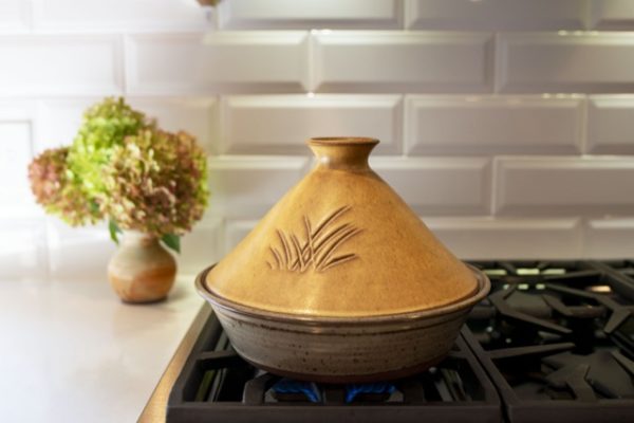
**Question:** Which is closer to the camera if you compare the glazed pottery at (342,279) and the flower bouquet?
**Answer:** The glazed pottery

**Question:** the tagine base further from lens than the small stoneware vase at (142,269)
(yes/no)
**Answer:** No

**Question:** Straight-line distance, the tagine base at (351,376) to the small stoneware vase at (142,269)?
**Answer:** 0.52 m

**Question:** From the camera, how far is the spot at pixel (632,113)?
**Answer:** 1.59 m

